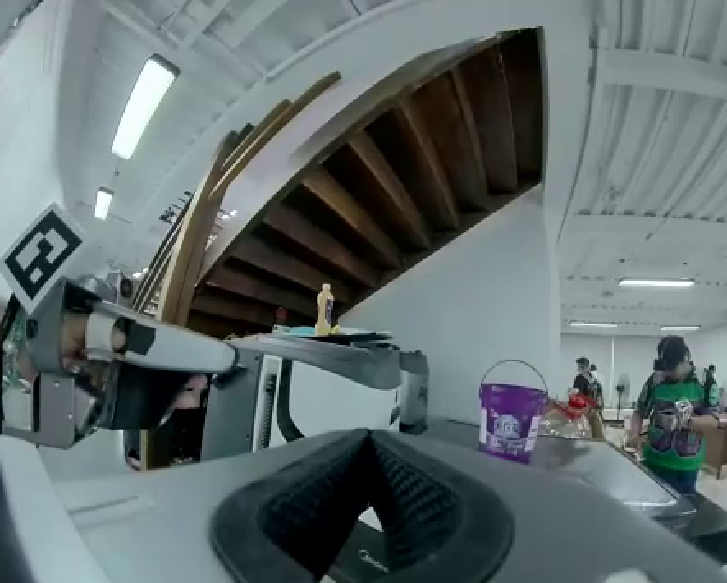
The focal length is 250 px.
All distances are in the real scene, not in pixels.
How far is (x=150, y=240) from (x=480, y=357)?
205.96 inches

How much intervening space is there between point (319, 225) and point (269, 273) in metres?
0.49

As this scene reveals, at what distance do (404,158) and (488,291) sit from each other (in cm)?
109.7

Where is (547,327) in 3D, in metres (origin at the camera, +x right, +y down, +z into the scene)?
(1.275, 0.236, 1.464)

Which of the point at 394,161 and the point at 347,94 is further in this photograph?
the point at 394,161

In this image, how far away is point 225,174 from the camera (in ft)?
4.35

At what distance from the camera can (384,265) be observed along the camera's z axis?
204.9cm

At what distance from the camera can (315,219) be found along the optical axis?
1.46 metres

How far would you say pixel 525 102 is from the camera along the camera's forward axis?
43.65 inches

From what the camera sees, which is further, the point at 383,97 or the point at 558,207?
the point at 558,207

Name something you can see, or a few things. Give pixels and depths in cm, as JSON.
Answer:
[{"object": "purple bucket", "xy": [512, 411], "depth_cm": 46.6}]

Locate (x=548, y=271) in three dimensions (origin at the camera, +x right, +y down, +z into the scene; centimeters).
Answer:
(134.2, -16.1, 154.5)

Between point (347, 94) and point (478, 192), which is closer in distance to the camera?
point (347, 94)

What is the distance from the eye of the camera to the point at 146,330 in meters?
0.13

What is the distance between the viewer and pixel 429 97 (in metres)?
1.00

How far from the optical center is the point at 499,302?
5.415ft

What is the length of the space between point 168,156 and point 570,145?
3.33 m

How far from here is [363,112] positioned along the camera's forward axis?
934 mm
